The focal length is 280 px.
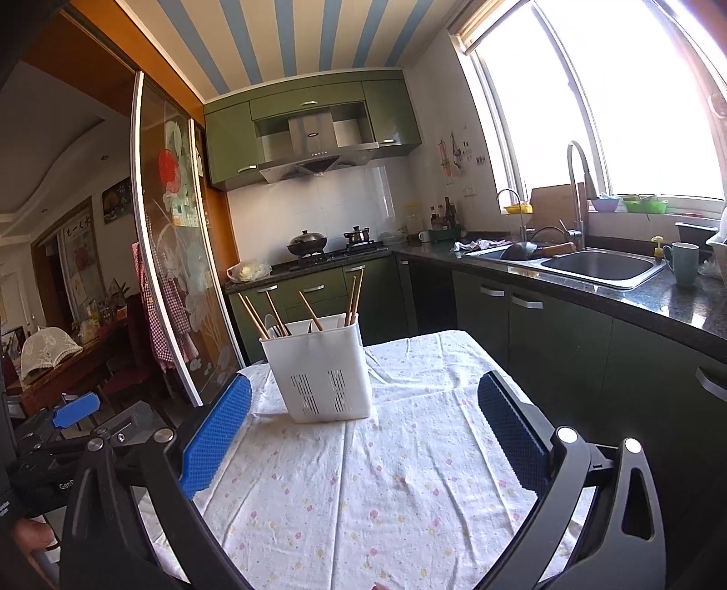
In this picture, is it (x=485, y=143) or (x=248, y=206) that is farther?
(x=248, y=206)

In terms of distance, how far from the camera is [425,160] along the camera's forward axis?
2172mm

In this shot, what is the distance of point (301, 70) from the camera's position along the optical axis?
1.654m

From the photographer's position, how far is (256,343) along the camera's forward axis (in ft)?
6.711

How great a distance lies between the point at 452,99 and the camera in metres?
1.529

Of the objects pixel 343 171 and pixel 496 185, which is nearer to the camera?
pixel 496 185

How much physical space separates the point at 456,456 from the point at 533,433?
0.935 feet

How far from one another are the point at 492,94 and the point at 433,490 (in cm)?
196.7

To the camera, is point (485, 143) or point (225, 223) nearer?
point (485, 143)

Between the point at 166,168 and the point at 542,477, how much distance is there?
1836mm

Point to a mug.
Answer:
[682,262]

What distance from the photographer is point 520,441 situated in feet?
0.231

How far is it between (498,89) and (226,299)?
236.7 cm

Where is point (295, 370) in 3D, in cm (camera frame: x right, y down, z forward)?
(-9.6, 10.4, 39.4)

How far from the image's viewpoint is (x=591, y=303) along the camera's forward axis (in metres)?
0.459

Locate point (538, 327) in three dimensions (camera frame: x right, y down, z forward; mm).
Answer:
(502, 79, 679)

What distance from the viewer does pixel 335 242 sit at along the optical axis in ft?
8.264

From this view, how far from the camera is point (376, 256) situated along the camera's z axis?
2.041 meters

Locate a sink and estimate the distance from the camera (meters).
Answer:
(600,266), 0.747 meters
